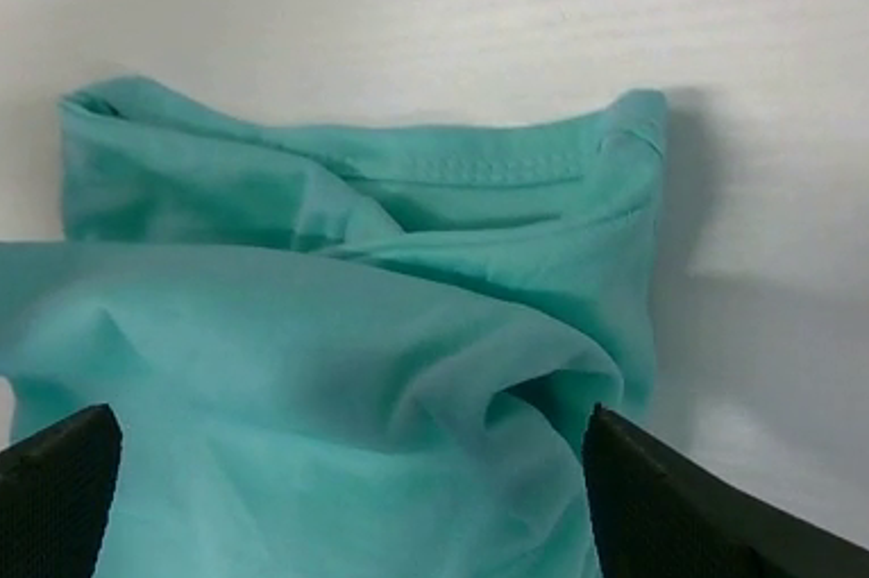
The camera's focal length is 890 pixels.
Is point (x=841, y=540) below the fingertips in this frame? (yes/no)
yes
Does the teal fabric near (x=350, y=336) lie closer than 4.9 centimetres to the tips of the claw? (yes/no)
yes
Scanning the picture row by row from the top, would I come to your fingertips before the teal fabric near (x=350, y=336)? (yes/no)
no
